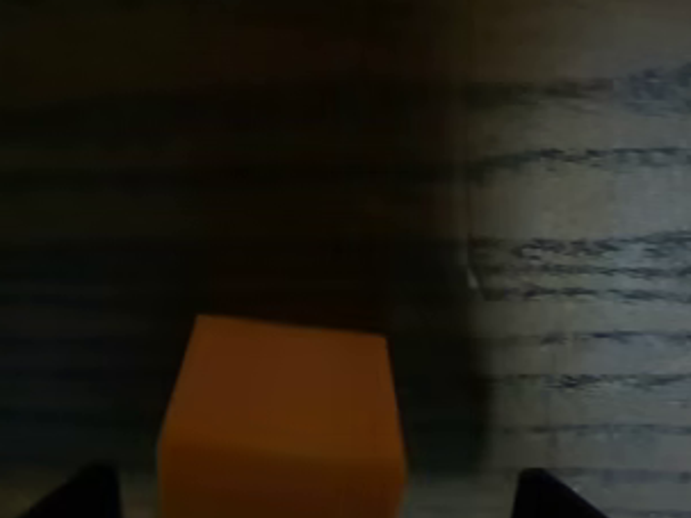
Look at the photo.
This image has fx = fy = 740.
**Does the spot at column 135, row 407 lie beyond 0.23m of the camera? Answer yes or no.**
no

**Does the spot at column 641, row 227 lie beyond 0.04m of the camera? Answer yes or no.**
yes

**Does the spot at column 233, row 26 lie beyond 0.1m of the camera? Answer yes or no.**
no

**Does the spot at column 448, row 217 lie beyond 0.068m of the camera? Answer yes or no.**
yes

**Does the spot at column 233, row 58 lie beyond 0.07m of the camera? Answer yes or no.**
yes

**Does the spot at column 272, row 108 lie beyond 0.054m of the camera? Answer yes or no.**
yes

